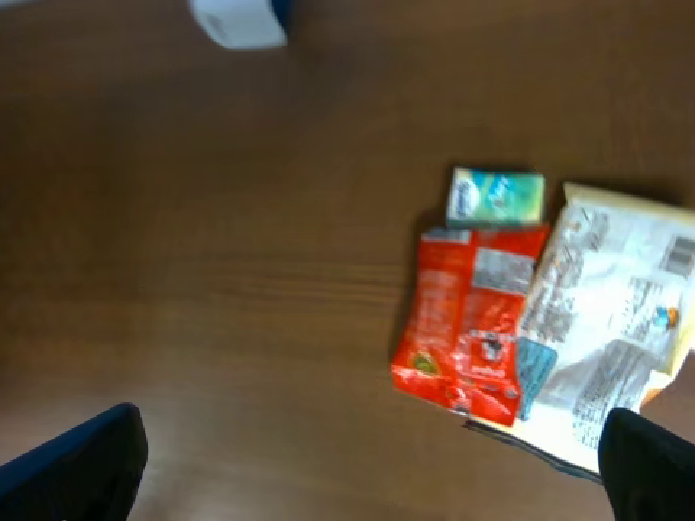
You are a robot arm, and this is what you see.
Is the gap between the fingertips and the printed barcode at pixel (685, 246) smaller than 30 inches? Yes
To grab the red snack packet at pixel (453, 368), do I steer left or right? Right
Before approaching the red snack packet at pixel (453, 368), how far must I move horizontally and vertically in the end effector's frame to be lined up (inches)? Right by 2.6 inches, down by 6.6 inches
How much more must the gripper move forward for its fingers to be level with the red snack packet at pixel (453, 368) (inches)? Roughly 9.3 inches
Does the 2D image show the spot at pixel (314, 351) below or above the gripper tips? Above
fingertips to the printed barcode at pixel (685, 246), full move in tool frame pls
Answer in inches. Right by 8.4 inches, down by 2.1 inches, forward by 8.7 inches
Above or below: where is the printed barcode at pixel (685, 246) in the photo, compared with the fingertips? Above
